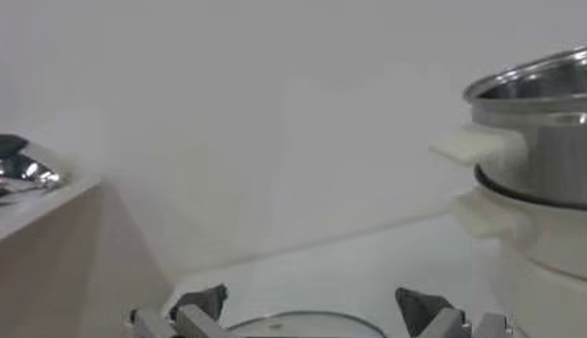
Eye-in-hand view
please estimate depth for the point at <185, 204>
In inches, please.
29.3 in
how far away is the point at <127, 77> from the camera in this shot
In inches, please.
27.6 in
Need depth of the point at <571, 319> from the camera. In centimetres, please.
32.2 cm
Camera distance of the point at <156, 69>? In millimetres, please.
697 mm
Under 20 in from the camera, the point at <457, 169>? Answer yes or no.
No
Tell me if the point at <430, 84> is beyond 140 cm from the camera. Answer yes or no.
No
